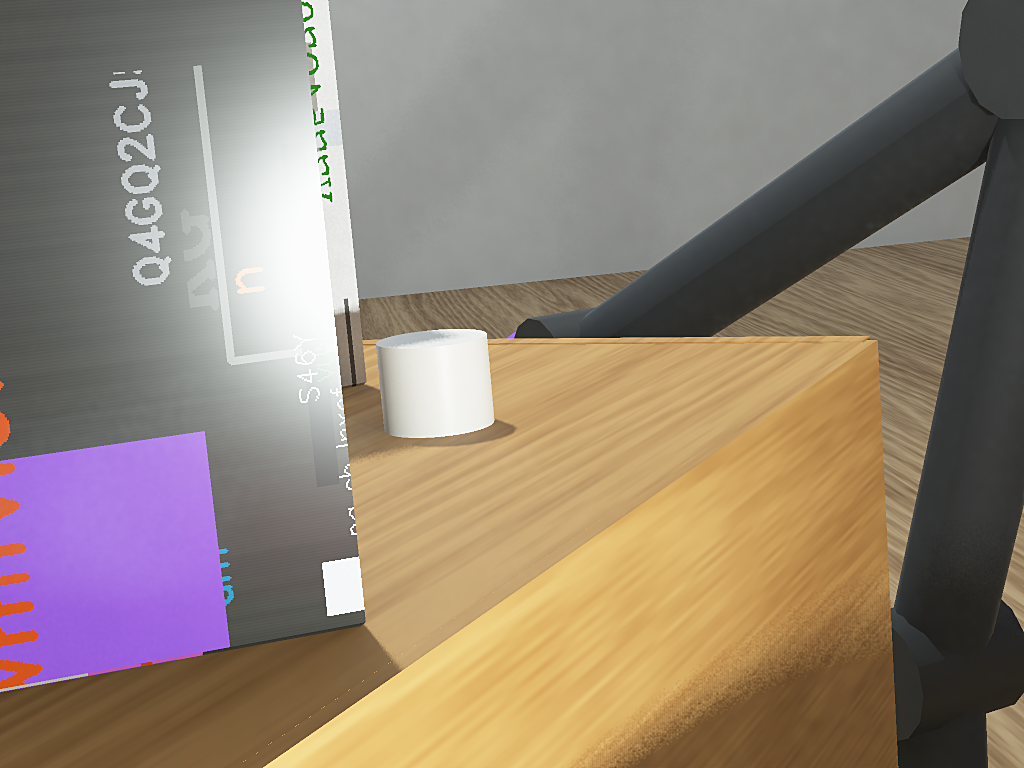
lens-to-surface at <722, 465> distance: 41.9 cm
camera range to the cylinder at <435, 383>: 45.5 cm
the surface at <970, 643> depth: 79.4 cm
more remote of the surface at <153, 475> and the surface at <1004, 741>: the surface at <1004, 741>
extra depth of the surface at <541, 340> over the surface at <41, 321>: 31.2 cm
